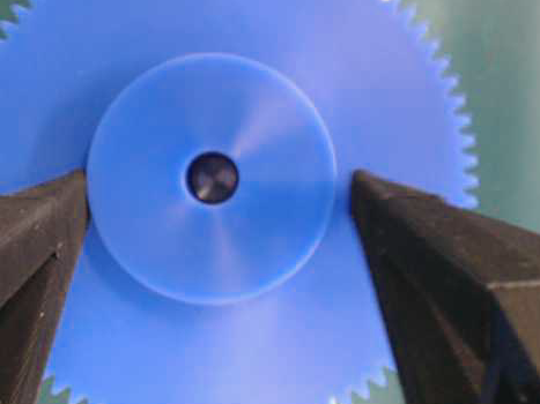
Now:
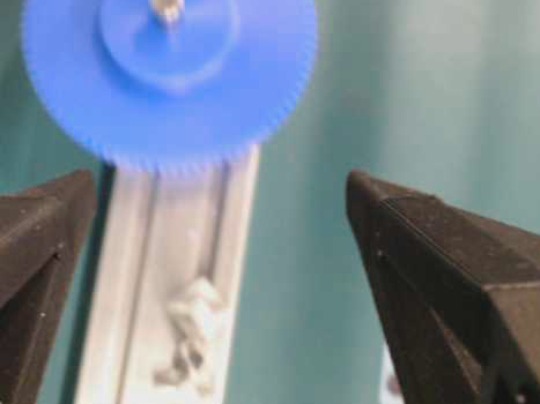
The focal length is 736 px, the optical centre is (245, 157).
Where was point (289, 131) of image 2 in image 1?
hidden
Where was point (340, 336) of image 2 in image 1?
out of view
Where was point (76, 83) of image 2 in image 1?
hidden
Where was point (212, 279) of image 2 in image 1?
out of view
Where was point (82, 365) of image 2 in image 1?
out of view
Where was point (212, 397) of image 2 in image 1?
out of view
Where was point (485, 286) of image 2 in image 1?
on the gripper
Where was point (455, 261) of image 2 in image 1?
on the gripper
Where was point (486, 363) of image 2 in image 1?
on the gripper
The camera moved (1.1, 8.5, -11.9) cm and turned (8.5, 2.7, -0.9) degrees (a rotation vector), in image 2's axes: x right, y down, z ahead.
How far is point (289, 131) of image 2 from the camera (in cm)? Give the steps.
In image 1: hidden, so can't triangulate
Depth by eye ≈ 35.0 cm
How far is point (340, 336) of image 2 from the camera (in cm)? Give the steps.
In image 1: out of view, so can't triangulate
Depth by eye ≈ 33.1 cm
